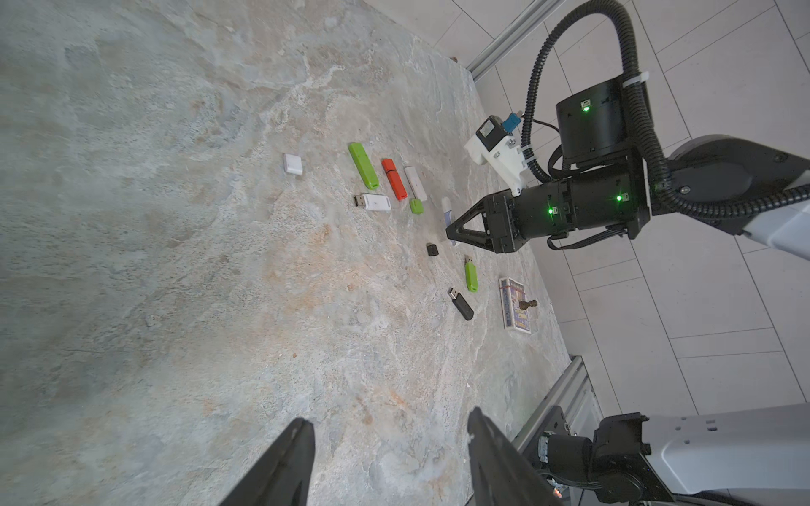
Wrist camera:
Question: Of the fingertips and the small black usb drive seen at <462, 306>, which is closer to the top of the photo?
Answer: the small black usb drive seen at <462, 306>

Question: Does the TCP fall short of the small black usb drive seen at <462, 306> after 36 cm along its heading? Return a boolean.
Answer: false

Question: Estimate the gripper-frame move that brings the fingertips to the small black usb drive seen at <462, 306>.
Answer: right 10.0 cm; down 14.7 cm; forward 27.7 cm

